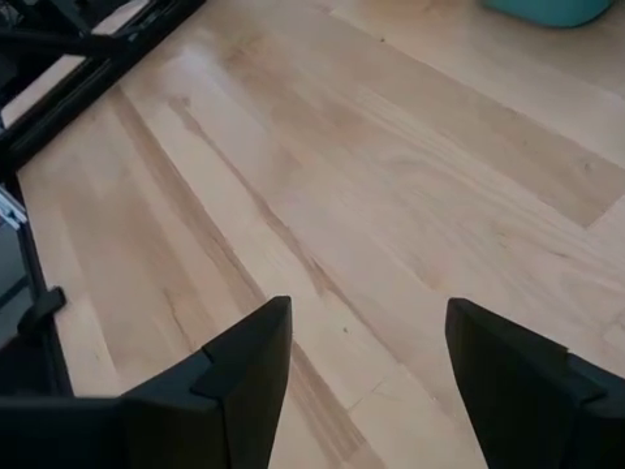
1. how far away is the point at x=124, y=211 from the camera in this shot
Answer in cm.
45.1 cm
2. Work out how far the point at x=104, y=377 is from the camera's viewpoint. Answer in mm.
360 mm
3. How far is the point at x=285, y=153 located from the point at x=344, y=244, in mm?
119 mm
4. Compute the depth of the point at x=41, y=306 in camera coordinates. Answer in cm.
42.4 cm
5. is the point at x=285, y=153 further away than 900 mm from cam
Nope
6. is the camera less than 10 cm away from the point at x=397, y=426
Nope
